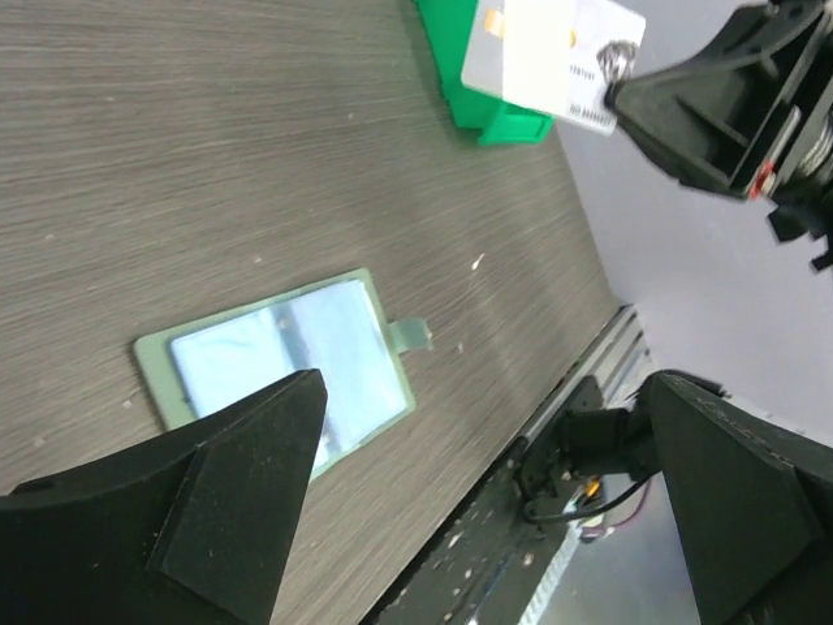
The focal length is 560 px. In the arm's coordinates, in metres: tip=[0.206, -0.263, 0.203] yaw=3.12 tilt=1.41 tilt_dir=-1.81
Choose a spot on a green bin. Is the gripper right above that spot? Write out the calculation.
Green bin: pixel (509, 124)
Spot straight below the gripper: (149, 458)
Error right in the picture ≈ 0.219 m
Error up in the picture ≈ 0.332 m
Picture right, in the arm's axes = (cos(yaw), sin(yaw)) = (cos(3.12), sin(3.12)) = (-1.000, 0.022)
Picture up, in the arm's axes = (-sin(yaw), cos(yaw)) = (-0.022, -1.000)
Move = error right * picture right + error up * picture up = 0.219 * (-1.000, 0.022) + 0.332 * (-0.022, -1.000) = (-0.226, -0.327) m
Target = tip + move = (0.206, -0.263) + (-0.226, -0.327) = (-0.020, -0.590) m
Distance to move = sqrt((-0.226)^2 + (-0.327)^2) = 0.397 m
Lined up (within 0.02 m)? 0.397 >= 0.02, so no
